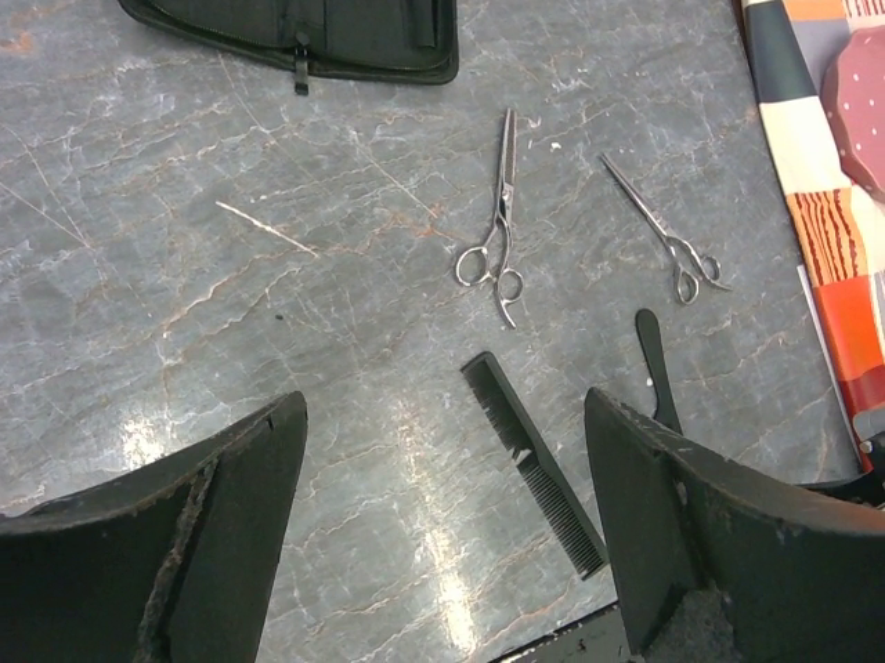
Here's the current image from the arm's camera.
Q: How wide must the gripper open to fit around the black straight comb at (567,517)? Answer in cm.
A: Something like 2.6 centimeters.
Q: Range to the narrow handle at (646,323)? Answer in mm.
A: Looks like 440 millimeters.
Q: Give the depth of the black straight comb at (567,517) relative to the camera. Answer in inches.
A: About 15.5 inches.
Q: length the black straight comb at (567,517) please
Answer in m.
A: I'd put the black straight comb at (567,517) at 0.183 meters.
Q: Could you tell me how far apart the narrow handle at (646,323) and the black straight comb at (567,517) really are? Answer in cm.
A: The distance is about 16.6 centimeters.
